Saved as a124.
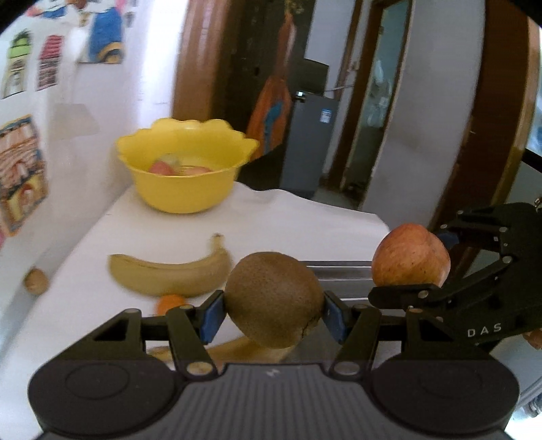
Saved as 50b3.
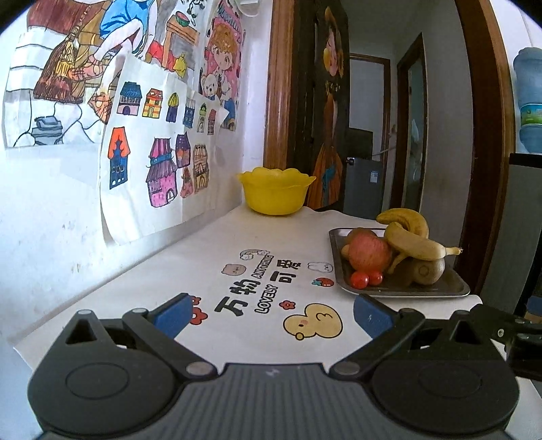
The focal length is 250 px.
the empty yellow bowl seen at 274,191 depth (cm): 62.6
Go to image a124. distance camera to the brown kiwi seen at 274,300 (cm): 12.5
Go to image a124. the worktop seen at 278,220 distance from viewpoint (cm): 41.6
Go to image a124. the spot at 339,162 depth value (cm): 231.1
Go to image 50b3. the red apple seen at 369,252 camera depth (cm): 34.1
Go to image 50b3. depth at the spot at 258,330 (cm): 23.2
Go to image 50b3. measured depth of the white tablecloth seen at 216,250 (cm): 42.3
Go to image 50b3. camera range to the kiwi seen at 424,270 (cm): 30.5
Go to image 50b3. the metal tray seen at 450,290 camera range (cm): 29.2
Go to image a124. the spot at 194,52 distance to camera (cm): 35.3
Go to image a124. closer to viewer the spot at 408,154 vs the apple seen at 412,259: apple seen at 412,259
